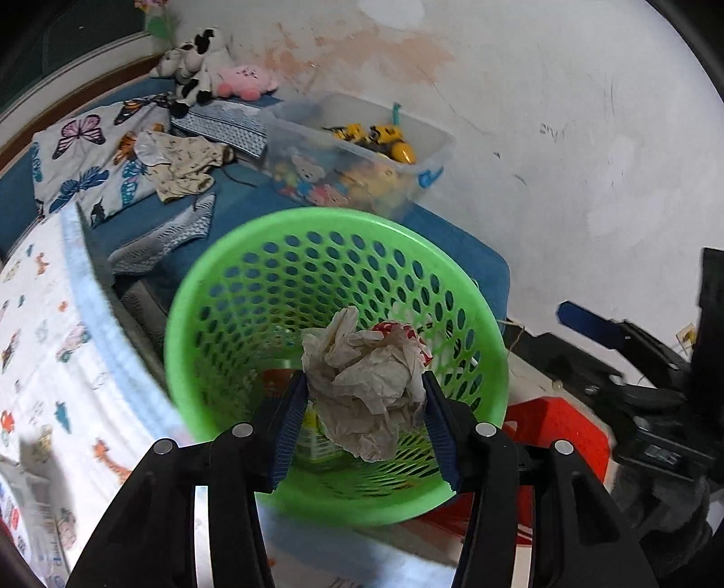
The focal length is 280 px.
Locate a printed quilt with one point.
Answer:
(40,362)

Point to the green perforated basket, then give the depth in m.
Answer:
(217, 289), 0.209 m

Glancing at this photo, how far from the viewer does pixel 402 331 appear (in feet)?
0.385

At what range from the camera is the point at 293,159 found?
1.966 feet

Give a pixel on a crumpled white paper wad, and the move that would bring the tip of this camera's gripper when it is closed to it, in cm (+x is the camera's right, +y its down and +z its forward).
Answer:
(369, 377), offset (0.3, -0.8, -2.8)

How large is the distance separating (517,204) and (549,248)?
0.166 metres

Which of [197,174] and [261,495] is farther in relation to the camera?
[197,174]

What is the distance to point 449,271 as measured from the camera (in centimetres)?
26.8

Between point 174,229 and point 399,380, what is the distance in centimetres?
73.4

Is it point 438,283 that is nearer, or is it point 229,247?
point 229,247

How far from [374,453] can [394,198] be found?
552 millimetres

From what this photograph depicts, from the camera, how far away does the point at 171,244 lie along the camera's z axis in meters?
0.556

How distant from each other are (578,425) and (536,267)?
19.85 inches

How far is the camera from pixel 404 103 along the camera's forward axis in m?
0.615

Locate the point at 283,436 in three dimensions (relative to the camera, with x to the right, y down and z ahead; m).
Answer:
(-0.025, 0.041, 0.080)

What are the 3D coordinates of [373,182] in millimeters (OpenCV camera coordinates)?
(27, -268, 554)

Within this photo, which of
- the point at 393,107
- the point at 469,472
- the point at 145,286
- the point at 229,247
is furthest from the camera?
the point at 393,107

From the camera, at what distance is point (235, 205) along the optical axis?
67.3 cm

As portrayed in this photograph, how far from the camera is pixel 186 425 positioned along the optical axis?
0.128 meters

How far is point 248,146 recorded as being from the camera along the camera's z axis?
2.246 ft
